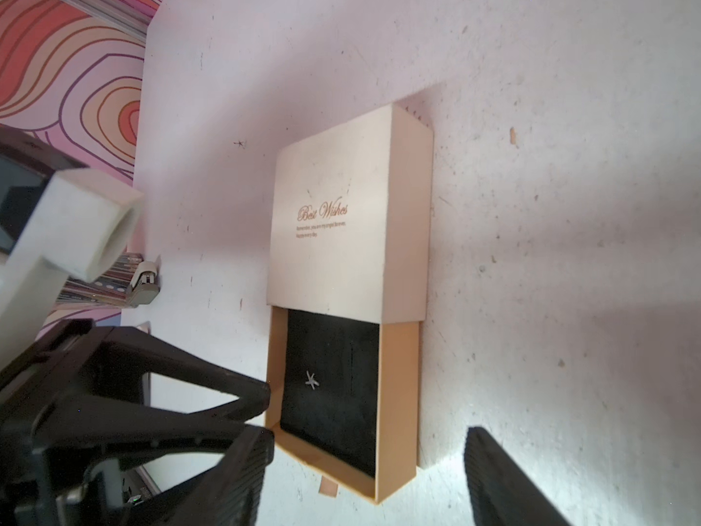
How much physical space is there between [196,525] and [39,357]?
0.137 metres

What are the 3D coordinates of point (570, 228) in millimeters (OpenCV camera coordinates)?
(87, -13, 125)

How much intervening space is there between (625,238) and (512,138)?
0.194 feet

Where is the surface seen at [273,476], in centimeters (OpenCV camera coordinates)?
(-5.6, 14.6, 24.6)

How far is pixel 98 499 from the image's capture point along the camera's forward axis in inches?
5.31

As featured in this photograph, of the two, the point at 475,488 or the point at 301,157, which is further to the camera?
the point at 301,157

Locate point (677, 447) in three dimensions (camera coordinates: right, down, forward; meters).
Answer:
(0.104, 0.054, 0.100)

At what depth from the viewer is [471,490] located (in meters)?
0.092

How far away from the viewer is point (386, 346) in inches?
5.90

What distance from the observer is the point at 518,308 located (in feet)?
0.449

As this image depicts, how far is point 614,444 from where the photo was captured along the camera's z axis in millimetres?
111

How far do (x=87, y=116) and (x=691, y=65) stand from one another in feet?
2.650

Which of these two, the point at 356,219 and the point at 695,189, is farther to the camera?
the point at 356,219

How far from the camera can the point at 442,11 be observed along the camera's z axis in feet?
0.577

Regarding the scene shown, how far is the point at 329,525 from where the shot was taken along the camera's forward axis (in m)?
0.203

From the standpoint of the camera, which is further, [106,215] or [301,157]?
[301,157]

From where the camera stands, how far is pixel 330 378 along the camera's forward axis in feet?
0.626

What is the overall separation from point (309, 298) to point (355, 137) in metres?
0.083

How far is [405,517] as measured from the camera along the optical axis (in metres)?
0.167

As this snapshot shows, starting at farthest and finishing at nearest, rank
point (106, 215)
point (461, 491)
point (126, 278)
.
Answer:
point (126, 278), point (461, 491), point (106, 215)

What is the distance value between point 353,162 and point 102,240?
0.360 feet

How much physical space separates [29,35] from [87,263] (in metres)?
0.727

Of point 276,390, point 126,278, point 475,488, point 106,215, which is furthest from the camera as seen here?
point 126,278
